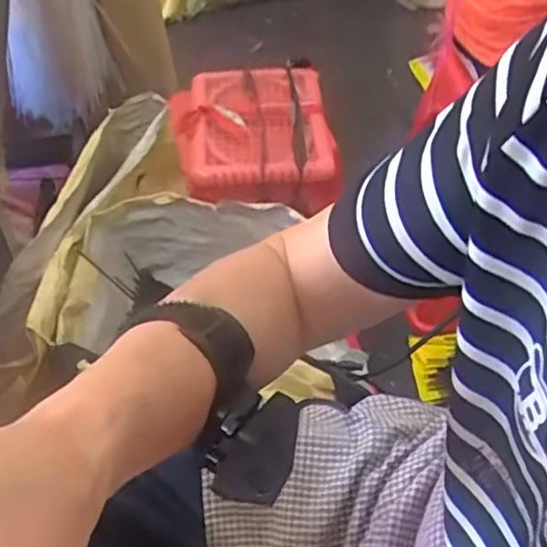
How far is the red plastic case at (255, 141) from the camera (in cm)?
117.3
